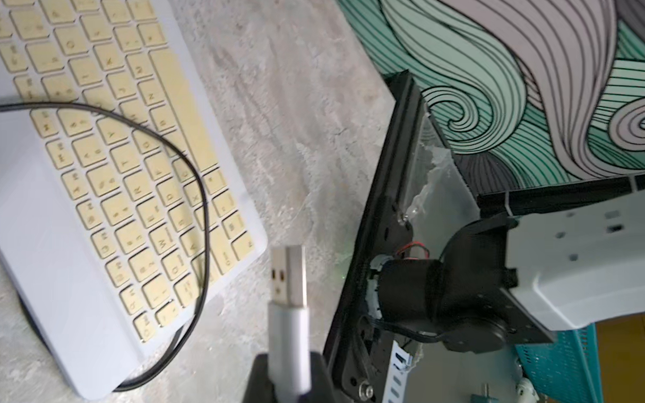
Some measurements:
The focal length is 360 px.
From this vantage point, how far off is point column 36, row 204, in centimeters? 16.4 cm
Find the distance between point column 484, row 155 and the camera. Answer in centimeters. 62.7 cm
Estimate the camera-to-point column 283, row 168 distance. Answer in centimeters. 31.1 cm
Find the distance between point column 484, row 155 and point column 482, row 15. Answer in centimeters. 23.3 cm
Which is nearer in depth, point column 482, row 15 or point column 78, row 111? point column 78, row 111
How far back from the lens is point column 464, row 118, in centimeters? 58.3 cm
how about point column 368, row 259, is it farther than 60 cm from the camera no
